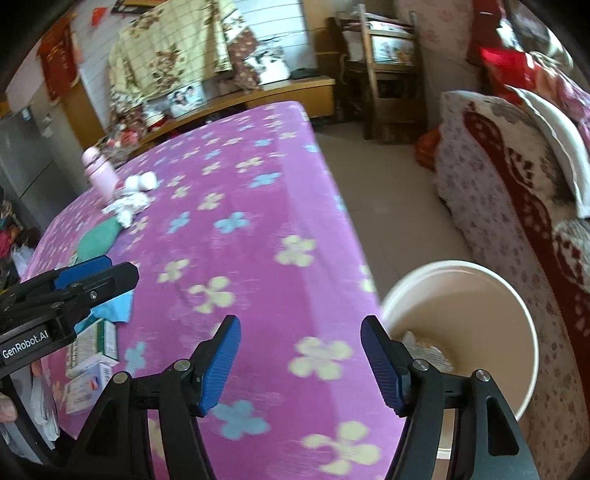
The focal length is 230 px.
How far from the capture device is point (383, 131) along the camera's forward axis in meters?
1.10

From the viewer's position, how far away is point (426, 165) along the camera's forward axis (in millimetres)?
964

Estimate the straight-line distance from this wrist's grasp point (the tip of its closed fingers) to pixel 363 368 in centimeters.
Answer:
6.5

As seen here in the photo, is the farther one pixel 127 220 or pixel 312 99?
pixel 312 99

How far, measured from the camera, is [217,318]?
192 millimetres

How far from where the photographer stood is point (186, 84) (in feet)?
3.43

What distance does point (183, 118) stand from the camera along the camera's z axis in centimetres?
110.2

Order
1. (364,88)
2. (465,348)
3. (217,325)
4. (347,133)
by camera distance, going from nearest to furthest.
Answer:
1. (217,325)
2. (465,348)
3. (364,88)
4. (347,133)

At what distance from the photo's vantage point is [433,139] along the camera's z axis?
89.3cm

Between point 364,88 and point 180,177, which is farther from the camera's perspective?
point 364,88

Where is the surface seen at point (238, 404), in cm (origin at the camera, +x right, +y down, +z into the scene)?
(-4.5, 10.8, 14.5)

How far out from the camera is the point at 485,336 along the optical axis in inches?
11.09

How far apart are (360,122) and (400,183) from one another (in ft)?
2.67

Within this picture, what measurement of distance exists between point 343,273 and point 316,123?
1598 millimetres

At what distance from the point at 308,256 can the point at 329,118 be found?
160.9 cm

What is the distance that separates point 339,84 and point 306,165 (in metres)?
1.46

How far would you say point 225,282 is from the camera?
21.5cm

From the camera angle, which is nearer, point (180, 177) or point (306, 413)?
point (306, 413)

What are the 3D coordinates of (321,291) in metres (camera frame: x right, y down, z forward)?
(0.021, 0.025, 0.192)

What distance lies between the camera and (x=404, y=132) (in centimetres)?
110.0

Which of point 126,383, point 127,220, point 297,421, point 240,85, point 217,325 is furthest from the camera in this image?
point 240,85

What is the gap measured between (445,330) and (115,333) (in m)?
0.54

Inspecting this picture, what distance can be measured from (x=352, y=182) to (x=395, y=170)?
9.97 inches

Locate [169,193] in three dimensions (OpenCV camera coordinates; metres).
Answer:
(-0.237, -0.128, 0.362)

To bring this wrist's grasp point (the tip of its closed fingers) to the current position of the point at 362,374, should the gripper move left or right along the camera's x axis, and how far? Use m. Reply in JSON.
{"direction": "right", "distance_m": 0.046}

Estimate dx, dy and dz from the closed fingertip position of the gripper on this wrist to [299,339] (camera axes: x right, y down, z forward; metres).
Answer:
(0.001, 0.023, 0.040)

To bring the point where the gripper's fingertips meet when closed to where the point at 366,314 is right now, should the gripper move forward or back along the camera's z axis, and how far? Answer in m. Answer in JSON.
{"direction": "forward", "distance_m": 0.045}
